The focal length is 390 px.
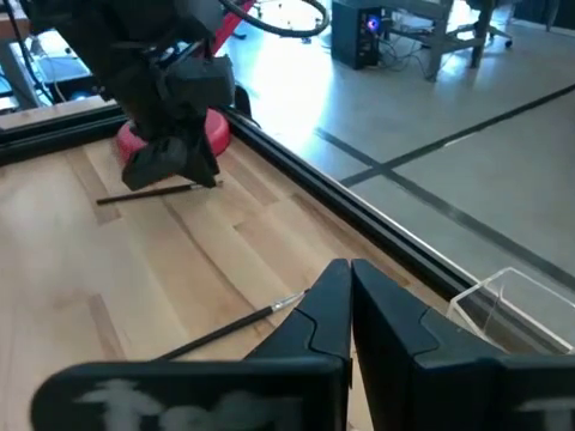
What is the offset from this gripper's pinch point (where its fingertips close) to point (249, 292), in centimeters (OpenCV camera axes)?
(-5.0, 4.8, 22.6)

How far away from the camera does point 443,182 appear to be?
1.923 metres

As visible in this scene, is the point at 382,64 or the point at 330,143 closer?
the point at 330,143

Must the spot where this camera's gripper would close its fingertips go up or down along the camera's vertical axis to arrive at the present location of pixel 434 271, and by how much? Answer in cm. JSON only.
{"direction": "down", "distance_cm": 3.0}

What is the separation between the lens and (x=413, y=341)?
6.2cm

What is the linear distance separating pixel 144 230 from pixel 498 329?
1.093ft

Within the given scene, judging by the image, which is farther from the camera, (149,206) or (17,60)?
(17,60)

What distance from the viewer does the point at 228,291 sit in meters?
0.337

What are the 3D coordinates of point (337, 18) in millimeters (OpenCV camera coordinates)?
(435, -1703, 3315)

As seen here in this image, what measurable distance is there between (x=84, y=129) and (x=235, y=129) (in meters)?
0.207

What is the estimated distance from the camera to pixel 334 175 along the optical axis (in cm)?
202.3

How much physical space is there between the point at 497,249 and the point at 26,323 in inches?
63.35

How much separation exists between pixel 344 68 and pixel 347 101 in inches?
27.97

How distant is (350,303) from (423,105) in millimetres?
2863

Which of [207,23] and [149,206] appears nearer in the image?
[207,23]

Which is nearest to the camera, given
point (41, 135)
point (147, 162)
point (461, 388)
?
point (461, 388)

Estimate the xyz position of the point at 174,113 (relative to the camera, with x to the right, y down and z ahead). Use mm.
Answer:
(-106, -97, 376)

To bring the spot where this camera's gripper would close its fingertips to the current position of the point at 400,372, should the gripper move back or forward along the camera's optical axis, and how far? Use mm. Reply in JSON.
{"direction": "back", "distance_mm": 43}

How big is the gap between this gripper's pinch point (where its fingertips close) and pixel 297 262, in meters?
0.253

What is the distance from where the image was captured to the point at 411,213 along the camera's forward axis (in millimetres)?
1738

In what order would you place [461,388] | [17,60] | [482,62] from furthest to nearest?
[482,62] → [17,60] → [461,388]

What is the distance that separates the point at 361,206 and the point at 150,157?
204 mm

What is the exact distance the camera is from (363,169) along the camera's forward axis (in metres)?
2.052

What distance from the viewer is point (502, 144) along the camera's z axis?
2.201 m

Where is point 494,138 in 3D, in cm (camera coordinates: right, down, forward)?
(125.5, -46.9, 225.8)

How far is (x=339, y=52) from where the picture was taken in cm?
343.4

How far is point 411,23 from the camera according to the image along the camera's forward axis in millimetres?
3337
